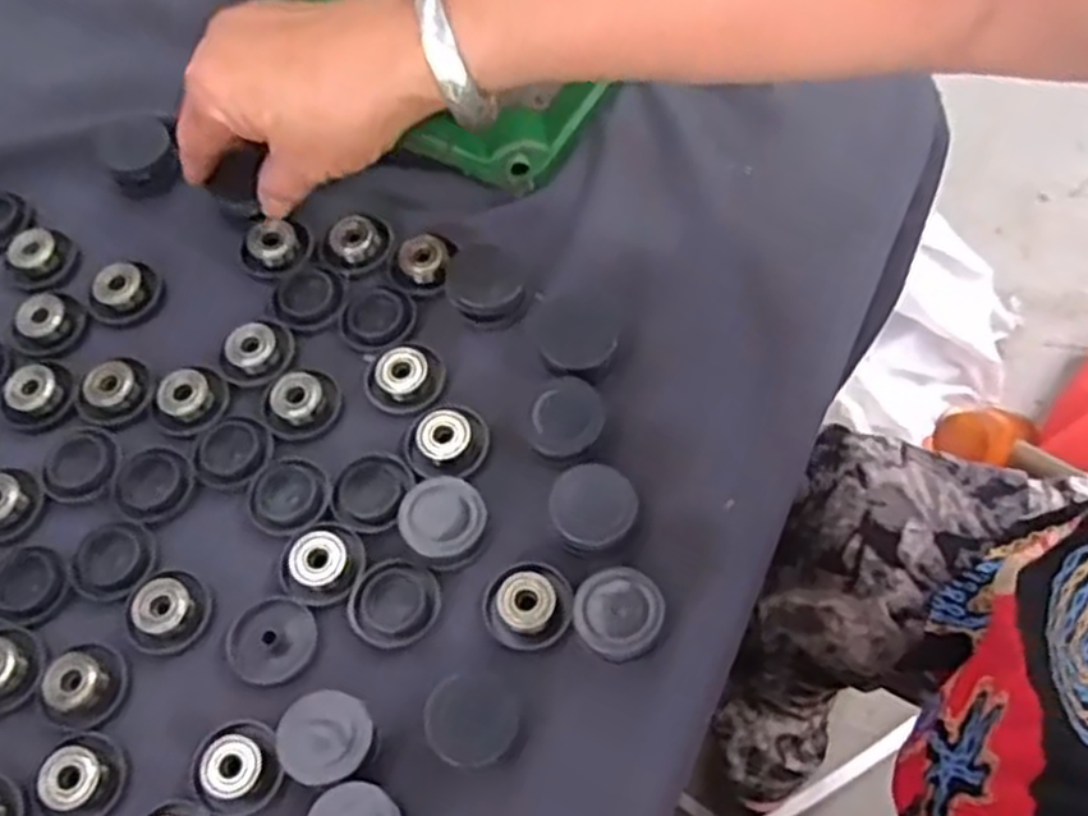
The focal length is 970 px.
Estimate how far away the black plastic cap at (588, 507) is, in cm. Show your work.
Edge pixels: (548, 507), (639, 507)
Physical size ≈ 3.5 cm
Size in the image = 639 - 548 = 91 px
Distance = focal length * physical size / size in the image = 970 * 3.5 / 91 = 37.3 cm
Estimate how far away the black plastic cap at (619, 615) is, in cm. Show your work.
Edge pixels: (619, 567), (619, 663)
Physical size ≈ 3.5 cm
Size in the image = 663 - 567 = 96 px
Distance = focal length * physical size / size in the image = 970 * 3.5 / 96 = 35.4 cm
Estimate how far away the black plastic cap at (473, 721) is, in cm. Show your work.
Edge pixels: (423, 720), (523, 720)
Physical size ≈ 3.5 cm
Size in the image = 523 - 423 = 100 px
Distance = focal length * physical size / size in the image = 970 * 3.5 / 100 = 34.0 cm
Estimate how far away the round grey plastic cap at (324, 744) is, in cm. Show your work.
Edge pixels: (274, 738), (374, 738)
Physical size ≈ 3.5 cm
Size in the image = 374 - 274 = 100 px
Distance = focal length * physical size / size in the image = 970 * 3.5 / 100 = 34.0 cm
